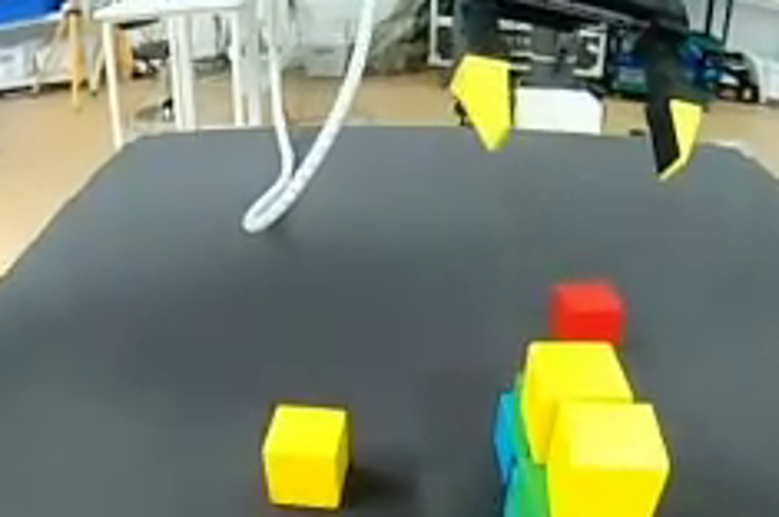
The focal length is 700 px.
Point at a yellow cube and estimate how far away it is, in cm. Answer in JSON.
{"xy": [306, 439], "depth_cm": 27.9}
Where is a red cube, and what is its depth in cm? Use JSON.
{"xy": [585, 306], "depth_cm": 37.8}
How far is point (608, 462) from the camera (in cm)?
19.2
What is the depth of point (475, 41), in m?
0.30
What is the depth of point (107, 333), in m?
0.38
